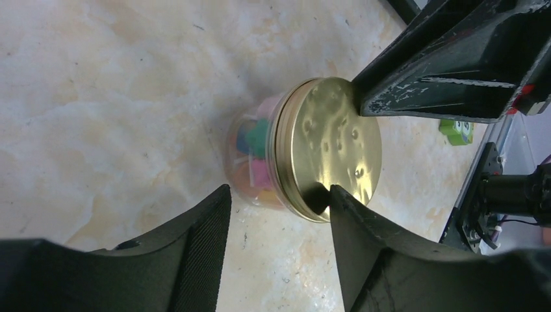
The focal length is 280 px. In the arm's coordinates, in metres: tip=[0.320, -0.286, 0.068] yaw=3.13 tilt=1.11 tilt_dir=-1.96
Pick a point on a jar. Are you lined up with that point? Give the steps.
Jar: pixel (303, 147)
Going straight down, the gripper lands at: (280, 192)
Error right in the picture ≈ 0.004 m
Error up in the picture ≈ 0.023 m
Picture right, in the arm's axes = (cos(yaw), sin(yaw)) = (cos(3.13), sin(3.13)) = (-1.000, 0.012)
Picture up, in the arm's axes = (-sin(yaw), cos(yaw)) = (-0.012, -1.000)
Move = error right * picture right + error up * picture up = 0.004 * (-1.000, 0.012) + 0.023 * (-0.012, -1.000) = (-0.004, -0.023) m
Goal = tip + move = (0.320, -0.286) + (-0.004, -0.023) = (0.316, -0.309) m
Distance to move = sqrt((-0.004)^2 + (-0.023)^2) = 0.023 m
Lined up (within 0.02 m)? 0.023 >= 0.02, so no
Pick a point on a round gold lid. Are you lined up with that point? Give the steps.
Round gold lid: pixel (327, 146)
Going straight down, the gripper lands at: (280, 192)
Error right in the picture ≈ 0.021 m
Error up in the picture ≈ 0.025 m
Picture right, in the arm's axes = (cos(yaw), sin(yaw)) = (cos(3.13), sin(3.13)) = (-1.000, 0.012)
Picture up, in the arm's axes = (-sin(yaw), cos(yaw)) = (-0.012, -1.000)
Move = error right * picture right + error up * picture up = 0.021 * (-1.000, 0.012) + 0.025 * (-0.012, -1.000) = (-0.021, -0.025) m
Goal = tip + move = (0.320, -0.286) + (-0.021, -0.025) = (0.299, -0.311) m
Distance to move = sqrt((-0.021)^2 + (-0.025)^2) = 0.033 m
Lined up (within 0.02 m)? 0.033 >= 0.02, so no
